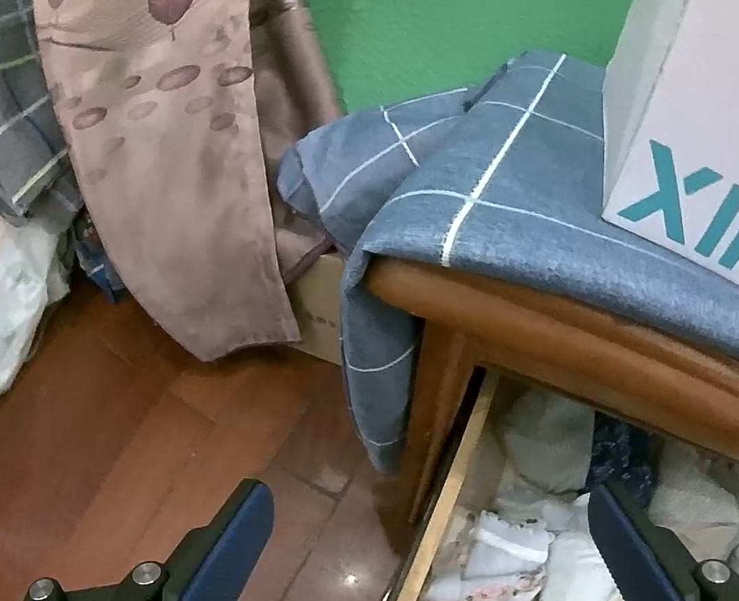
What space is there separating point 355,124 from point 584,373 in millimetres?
404

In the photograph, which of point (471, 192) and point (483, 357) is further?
point (483, 357)

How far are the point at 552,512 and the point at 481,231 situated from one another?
0.222 m

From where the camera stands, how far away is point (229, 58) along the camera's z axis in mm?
431

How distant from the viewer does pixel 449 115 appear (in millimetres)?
439

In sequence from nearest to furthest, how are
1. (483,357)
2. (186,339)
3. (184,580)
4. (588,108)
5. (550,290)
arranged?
(184,580), (550,290), (483,357), (588,108), (186,339)

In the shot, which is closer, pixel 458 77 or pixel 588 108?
pixel 588 108

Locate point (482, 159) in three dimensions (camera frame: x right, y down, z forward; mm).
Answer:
(49, -66, 181)

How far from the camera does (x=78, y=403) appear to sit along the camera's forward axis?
0.637m

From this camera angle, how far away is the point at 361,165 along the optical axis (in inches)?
17.06

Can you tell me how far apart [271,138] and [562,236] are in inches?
20.85

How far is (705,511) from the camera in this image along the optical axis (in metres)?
0.217

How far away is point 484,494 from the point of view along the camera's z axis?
28.9cm

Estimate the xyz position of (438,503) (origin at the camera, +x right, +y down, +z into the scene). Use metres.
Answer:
(0.039, 0.119, 0.227)

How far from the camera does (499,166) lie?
0.584 ft

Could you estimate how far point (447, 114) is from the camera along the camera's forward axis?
0.447 metres

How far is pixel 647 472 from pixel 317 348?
50.6 cm

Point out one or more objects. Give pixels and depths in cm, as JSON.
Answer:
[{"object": "wooden floor", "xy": [125, 450], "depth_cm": 58.1}, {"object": "pulled-out wooden drawer", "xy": [427, 553], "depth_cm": 20.7}, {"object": "blue checked cloth", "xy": [503, 210], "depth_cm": 14.7}]
